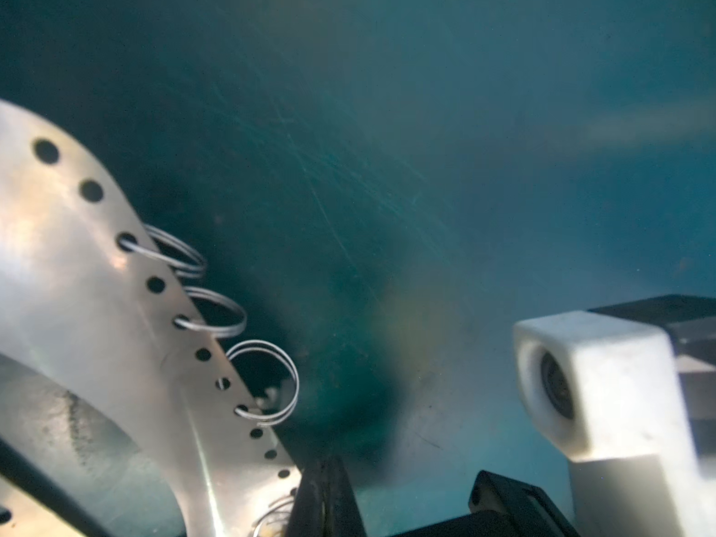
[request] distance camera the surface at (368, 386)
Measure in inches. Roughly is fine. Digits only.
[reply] 5
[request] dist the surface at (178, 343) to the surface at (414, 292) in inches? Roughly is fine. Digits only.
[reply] 4
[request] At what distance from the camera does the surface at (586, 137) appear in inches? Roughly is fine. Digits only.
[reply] 7
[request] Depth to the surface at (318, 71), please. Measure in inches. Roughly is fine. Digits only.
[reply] 4
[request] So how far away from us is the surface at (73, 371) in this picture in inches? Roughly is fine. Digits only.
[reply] 3
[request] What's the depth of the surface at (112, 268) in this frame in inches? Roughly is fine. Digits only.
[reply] 3
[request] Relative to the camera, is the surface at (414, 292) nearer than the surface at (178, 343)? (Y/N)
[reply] N.
